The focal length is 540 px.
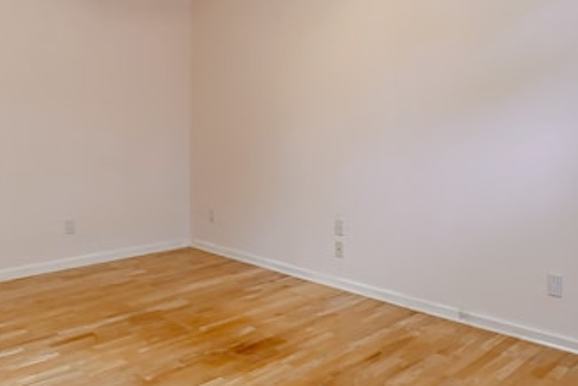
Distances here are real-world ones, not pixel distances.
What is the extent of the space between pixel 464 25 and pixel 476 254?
1.37 m

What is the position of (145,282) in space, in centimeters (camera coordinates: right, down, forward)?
(-106, 64, 415)

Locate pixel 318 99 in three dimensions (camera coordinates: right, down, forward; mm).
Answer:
(227, -724, 4031)

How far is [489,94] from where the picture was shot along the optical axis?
3.02 m

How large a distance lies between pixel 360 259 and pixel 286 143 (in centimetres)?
111

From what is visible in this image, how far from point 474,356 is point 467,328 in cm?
38

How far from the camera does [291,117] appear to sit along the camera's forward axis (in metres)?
4.25

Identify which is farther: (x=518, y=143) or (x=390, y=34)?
(x=390, y=34)

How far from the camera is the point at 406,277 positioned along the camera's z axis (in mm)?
3589

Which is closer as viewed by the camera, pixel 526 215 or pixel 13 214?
pixel 526 215

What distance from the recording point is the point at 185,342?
3.07 meters

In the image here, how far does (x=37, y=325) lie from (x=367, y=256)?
210 centimetres

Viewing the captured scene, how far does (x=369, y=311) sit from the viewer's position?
3541mm

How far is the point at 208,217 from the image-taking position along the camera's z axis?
5.12 m

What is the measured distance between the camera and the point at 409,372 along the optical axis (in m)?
2.69

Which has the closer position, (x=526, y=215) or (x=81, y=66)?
(x=526, y=215)

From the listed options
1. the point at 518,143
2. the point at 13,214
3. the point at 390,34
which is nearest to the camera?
the point at 518,143

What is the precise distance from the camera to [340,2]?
3.76 m

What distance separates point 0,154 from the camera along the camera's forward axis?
4.19 m

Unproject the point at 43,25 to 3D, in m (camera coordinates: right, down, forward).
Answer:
(-1.96, -1.35, 4.24)

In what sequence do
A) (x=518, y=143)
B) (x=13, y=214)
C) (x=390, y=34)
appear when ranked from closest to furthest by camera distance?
(x=518, y=143)
(x=390, y=34)
(x=13, y=214)

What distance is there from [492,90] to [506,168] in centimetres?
45

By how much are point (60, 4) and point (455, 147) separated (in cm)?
333
